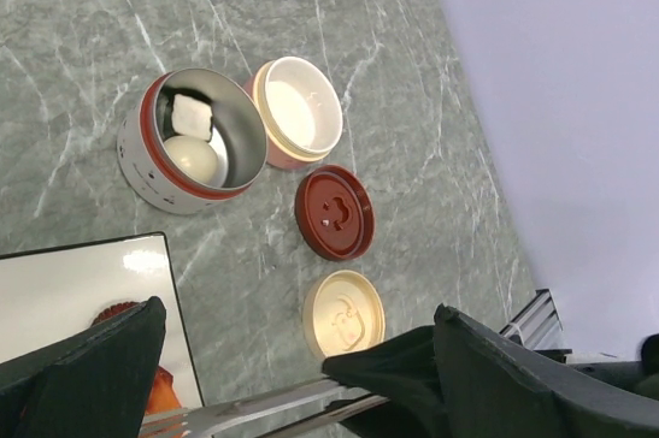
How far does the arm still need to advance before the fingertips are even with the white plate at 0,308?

0.098 meters

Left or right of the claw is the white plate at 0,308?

left

